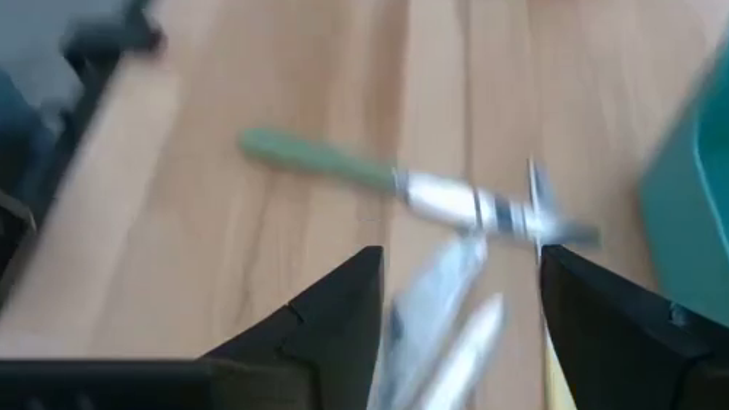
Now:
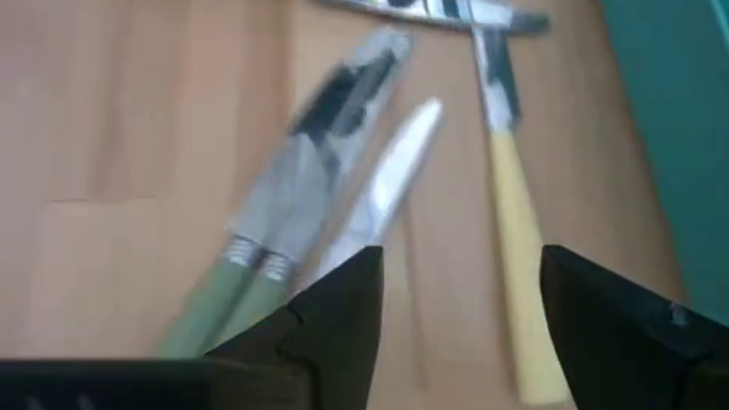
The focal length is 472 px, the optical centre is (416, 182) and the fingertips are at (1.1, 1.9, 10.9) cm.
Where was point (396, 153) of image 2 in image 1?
[468, 341]
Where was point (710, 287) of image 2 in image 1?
out of view
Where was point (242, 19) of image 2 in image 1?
[352, 216]
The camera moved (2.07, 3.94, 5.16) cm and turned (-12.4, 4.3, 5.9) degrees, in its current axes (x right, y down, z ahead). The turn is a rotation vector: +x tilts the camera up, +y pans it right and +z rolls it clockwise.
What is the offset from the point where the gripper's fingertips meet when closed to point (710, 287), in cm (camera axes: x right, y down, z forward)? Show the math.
Match in image 1: out of view, so can't triangulate
Estimated depth ≈ 17.7 cm
Right of the camera ≈ 11.2 cm
Down from the camera ≈ 4.0 cm
From the fingertips = (right, down, depth) - fingertips = (11.2, 4.0, 17.7) - (1.1, 1.9, 10.9) = (10.1, 2.1, 6.8) cm
Would the fingertips close on that exact spot? no
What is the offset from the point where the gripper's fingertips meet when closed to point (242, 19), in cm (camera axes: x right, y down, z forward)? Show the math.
Match in image 1: (352, 216)
Lens distortion: small
With the camera's turn undone = (352, 216) rotated by (12.4, -4.3, -5.9) degrees = (313, 122)
Shift in y = 122 - 19 = 103 px
Pixels from centre = 122 - 182 = -60 px
Depth = (focal length * move down - pixels from centre * move ahead) / shift = (472 * 3.94 - (-60) * 5.16) / 103 = (1859.68 - (-309.6)) / 103 = 2169.28 / 103 = 21.1 cm
Right of the camera = (x - centre x) * depth / focal length = (242 - 416) * 21.1 / 472 = -7.8 cm
Down from the camera = (y - centre y) * depth / focal length = (19 - 182) * 21.1 / 472 = -7.3 cm
From the fingertips = (right, down, depth) - fingertips = (-7.8, -7.3, 21.1) - (1.1, 1.9, 10.9) = (-8.9, -9.2, 10.2) cm
Would the fingertips close on that exact spot? no
